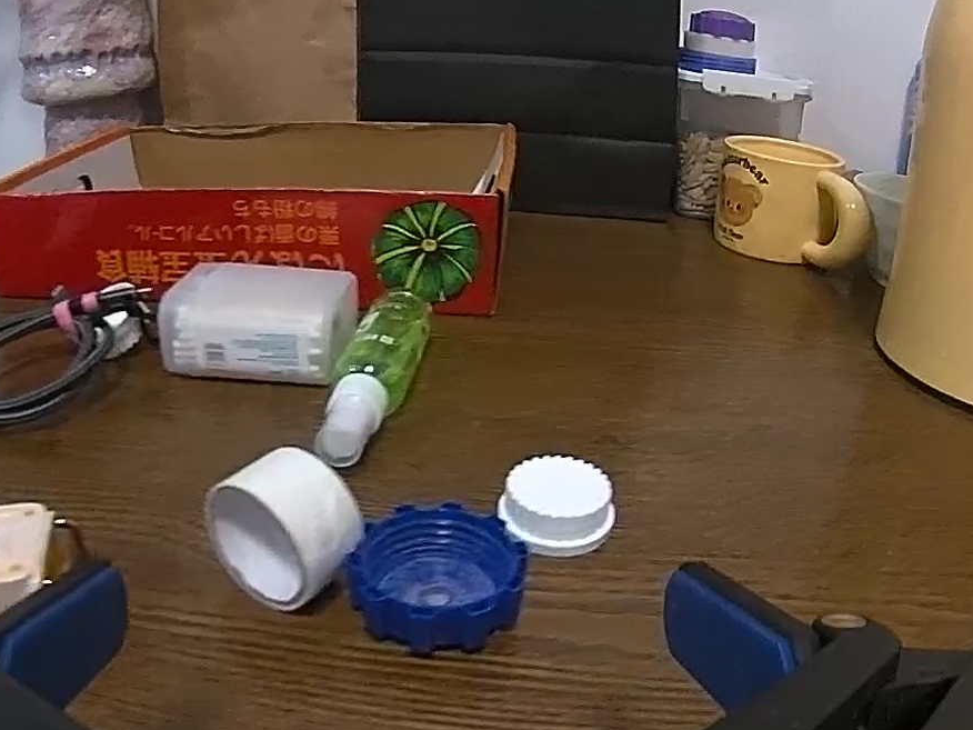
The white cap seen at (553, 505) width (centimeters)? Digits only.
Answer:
4.0
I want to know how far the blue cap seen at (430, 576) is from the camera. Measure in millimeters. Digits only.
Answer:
244
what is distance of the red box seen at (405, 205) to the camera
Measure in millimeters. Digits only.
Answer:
435
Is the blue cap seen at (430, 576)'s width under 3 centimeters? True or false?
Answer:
False.
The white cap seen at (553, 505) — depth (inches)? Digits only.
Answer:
10.8
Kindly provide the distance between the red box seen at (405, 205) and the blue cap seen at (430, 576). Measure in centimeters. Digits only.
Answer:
24.3
